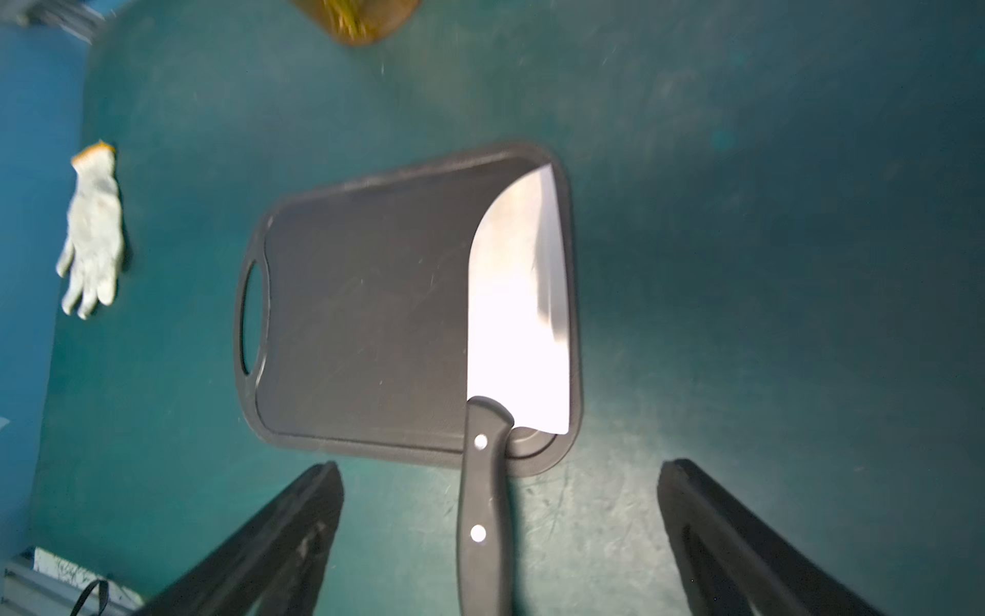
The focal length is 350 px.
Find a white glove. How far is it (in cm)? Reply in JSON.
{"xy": [94, 242], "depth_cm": 44.1}
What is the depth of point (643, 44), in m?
0.23
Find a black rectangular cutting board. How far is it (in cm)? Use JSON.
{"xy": [354, 386], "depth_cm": 27.5}
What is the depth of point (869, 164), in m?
0.18
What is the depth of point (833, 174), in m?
0.18
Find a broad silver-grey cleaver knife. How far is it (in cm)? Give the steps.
Position in the image: (517, 272)
Opposite edges: (467, 388), (569, 393)
Span in pixels = sqrt((569 - 467)^2 + (393 - 388)^2) = 102 px
True span ≈ 6.7 cm
Depth = focal length * true span / span in pixels = 350 * 6.7 / 102 = 23.0 cm
